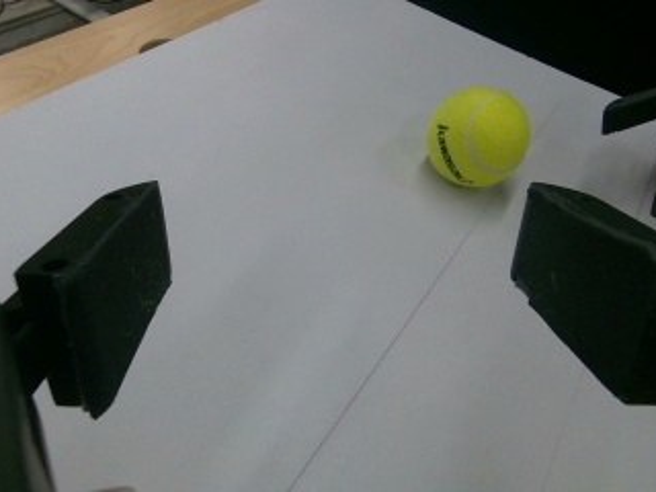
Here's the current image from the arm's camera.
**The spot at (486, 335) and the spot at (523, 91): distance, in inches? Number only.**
11.2

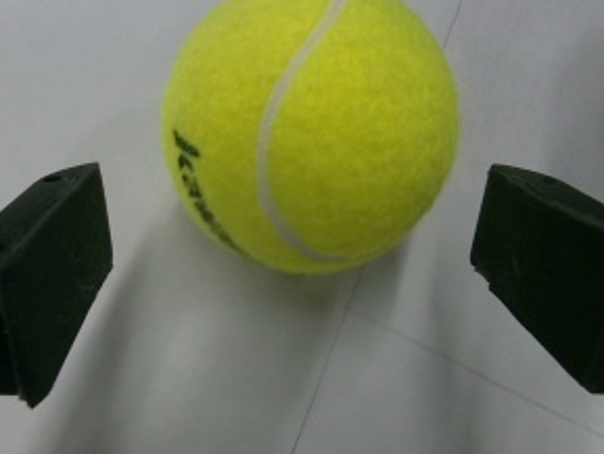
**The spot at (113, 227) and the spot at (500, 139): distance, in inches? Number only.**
5.4

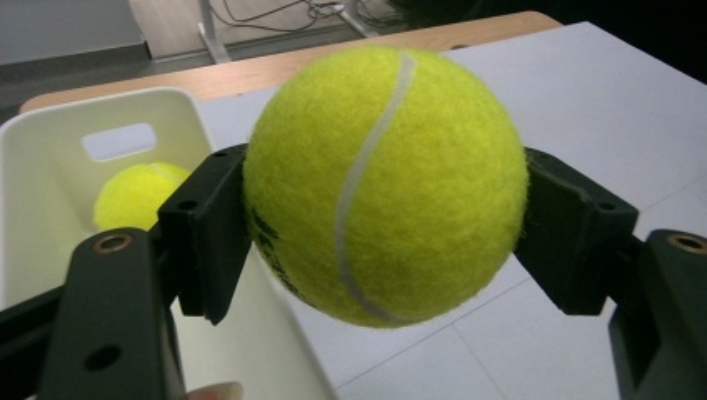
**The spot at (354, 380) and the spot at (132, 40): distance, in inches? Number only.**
72.0

